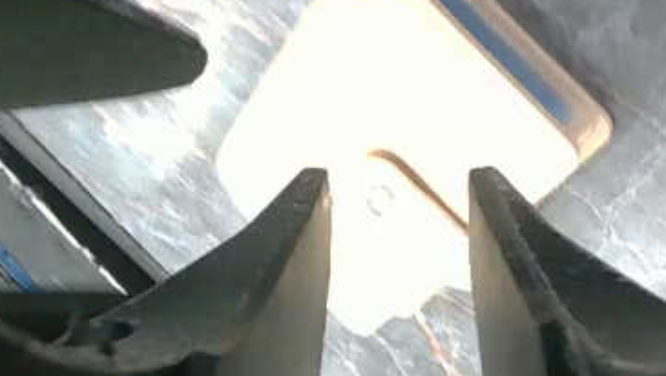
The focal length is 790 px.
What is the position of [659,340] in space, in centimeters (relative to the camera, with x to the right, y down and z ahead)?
(2.9, 1.4, 7.0)

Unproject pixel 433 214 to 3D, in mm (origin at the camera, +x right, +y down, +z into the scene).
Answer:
(26, 6, 202)

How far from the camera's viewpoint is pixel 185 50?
16.2 cm

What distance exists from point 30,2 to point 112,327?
80mm

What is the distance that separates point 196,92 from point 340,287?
8.5 centimetres

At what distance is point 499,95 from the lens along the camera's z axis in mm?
178

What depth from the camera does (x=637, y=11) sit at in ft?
0.54

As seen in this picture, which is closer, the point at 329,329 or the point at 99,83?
the point at 99,83

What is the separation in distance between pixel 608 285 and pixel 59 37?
107 millimetres

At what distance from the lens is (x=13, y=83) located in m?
0.15

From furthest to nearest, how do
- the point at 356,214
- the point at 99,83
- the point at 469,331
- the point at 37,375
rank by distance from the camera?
the point at 469,331, the point at 356,214, the point at 99,83, the point at 37,375

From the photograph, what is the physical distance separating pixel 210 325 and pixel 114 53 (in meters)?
0.09

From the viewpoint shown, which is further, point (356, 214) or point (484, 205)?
point (356, 214)

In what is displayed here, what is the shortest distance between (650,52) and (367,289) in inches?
4.19

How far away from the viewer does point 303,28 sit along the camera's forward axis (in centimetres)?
20.8

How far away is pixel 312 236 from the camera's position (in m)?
0.12

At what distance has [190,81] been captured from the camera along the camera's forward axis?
6.73 inches

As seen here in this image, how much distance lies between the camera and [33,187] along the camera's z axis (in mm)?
377

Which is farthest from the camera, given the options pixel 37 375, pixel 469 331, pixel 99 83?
pixel 469 331

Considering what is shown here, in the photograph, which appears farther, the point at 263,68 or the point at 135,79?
the point at 263,68

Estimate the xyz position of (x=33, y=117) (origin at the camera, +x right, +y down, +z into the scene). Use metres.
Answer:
(-0.126, -0.031, 0.348)

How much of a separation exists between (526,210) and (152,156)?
0.21m

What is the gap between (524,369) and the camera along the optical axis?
9.0cm
